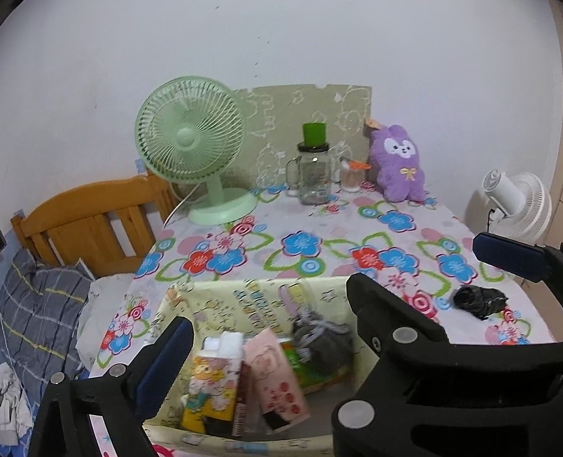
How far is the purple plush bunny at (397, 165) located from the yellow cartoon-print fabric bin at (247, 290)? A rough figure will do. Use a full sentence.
The estimated distance from the yellow cartoon-print fabric bin at (247, 290) to the purple plush bunny at (397, 165) is 0.49m.
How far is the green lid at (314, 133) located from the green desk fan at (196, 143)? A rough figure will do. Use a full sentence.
The estimated distance from the green desk fan at (196, 143) to the green lid at (314, 133) is 0.25m.
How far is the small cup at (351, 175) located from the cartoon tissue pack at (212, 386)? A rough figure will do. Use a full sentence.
The estimated distance from the cartoon tissue pack at (212, 386) to the small cup at (351, 175) is 0.56m.
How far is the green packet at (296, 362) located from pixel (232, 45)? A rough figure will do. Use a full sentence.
The estimated distance from pixel (232, 45) to the green packet at (296, 362) is 0.67m.
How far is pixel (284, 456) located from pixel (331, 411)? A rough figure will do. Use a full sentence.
The estimated distance from pixel (331, 411) to pixel (284, 456) is 0.11m.
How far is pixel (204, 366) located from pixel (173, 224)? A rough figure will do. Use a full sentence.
The estimated distance from pixel (173, 224) to pixel (204, 366) is 0.45m.
